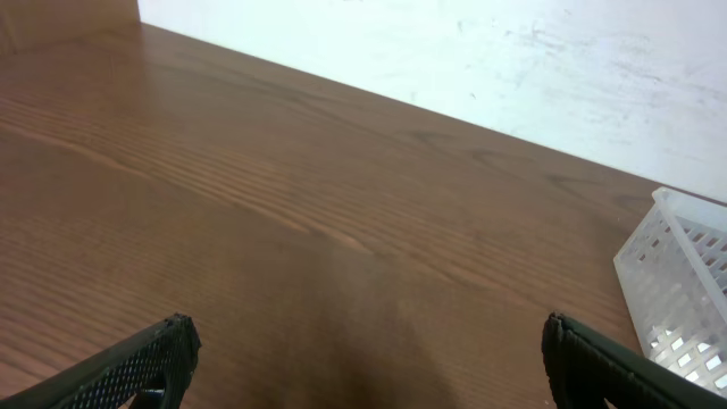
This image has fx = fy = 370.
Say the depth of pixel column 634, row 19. 46.9 cm
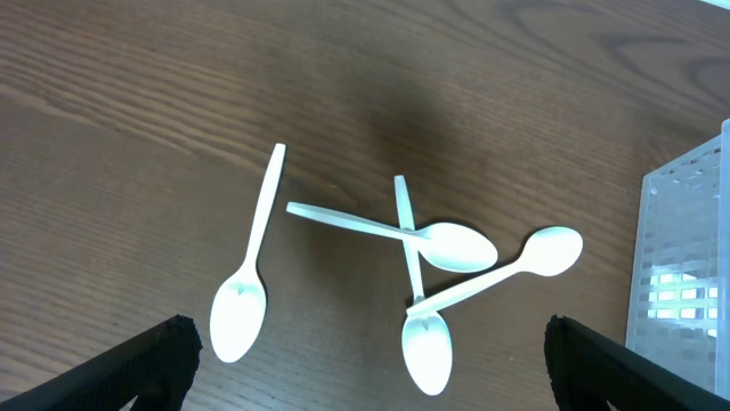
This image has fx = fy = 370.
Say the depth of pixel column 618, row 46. 38.5 cm
